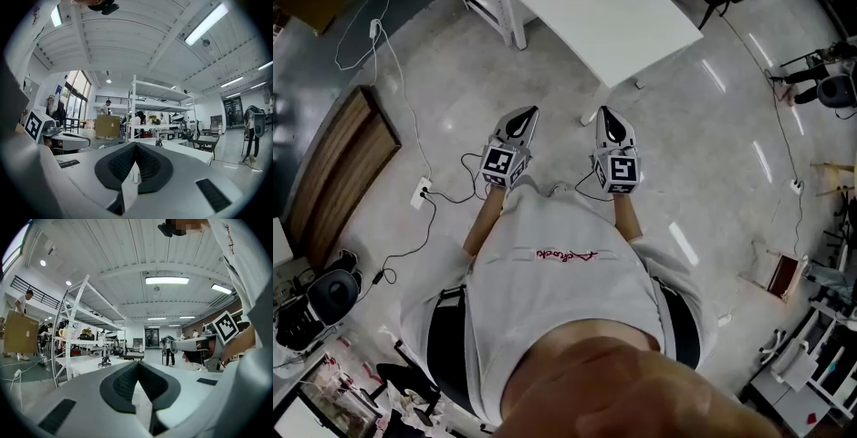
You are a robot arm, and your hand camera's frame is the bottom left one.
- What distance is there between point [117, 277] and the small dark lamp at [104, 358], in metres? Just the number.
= 2.13
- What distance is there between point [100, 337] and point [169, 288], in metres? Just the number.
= 2.62
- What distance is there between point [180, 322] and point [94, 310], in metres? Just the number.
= 5.55
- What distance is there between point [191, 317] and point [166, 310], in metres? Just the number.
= 1.92
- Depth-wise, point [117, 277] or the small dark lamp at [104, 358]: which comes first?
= small dark lamp at [104, 358]
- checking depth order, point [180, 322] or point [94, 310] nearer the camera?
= point [94, 310]
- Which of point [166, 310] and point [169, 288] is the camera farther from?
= point [166, 310]
